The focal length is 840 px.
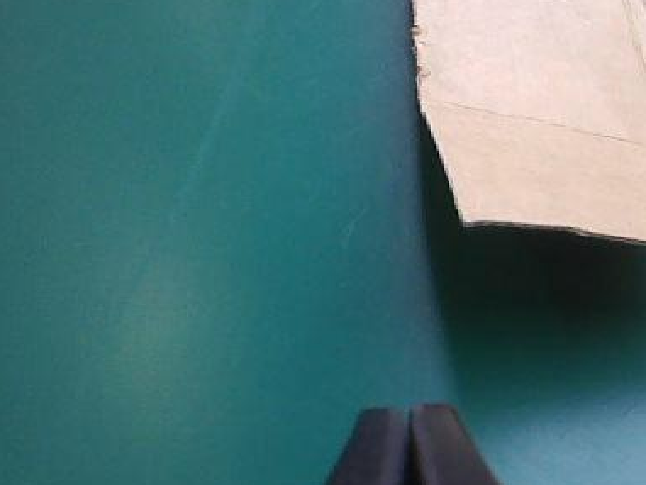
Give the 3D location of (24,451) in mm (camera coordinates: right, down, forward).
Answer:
(-94, 67, 277)

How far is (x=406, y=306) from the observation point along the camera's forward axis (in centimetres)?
28.8

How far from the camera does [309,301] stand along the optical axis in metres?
0.295

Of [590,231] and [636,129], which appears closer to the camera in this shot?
[590,231]

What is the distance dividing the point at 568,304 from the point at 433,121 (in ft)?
0.253

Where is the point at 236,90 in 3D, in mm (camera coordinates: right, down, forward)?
(-37, -65, 365)

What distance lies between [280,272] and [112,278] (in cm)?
6.2

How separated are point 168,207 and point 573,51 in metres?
0.173

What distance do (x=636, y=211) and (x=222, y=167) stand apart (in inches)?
6.61

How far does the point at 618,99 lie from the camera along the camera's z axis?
32.0 cm

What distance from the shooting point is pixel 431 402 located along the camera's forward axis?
0.868 feet

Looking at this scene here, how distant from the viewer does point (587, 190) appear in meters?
0.241

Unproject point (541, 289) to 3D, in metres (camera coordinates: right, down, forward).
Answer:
(0.075, 0.016, 0.282)

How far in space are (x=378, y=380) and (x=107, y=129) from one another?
0.550ft

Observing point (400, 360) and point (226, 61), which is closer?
point (400, 360)

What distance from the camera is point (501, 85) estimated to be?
0.307m

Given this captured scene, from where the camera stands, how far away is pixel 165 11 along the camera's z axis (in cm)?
40.4

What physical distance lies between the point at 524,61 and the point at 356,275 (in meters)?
0.109

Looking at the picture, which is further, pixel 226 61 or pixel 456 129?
pixel 226 61

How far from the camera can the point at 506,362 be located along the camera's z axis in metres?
0.269

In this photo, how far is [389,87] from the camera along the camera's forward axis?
1.158 feet
